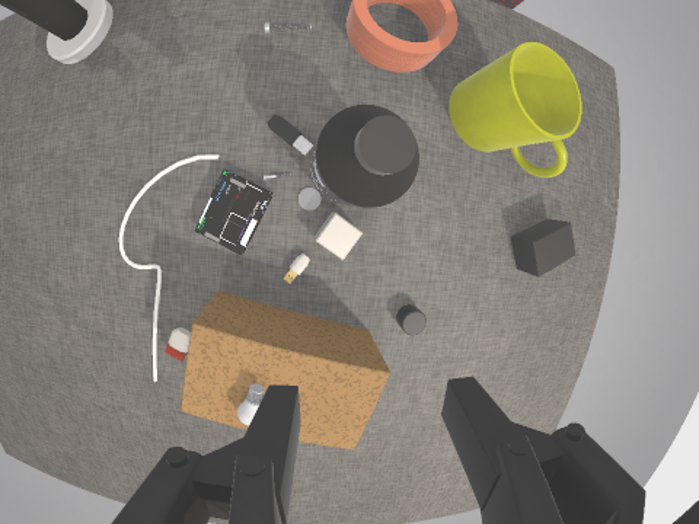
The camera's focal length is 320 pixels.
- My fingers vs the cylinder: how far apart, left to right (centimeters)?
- right 6.6cm
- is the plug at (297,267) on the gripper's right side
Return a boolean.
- false
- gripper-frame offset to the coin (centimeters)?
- left 3.3cm, then up 4.5cm, then forward 22.6cm
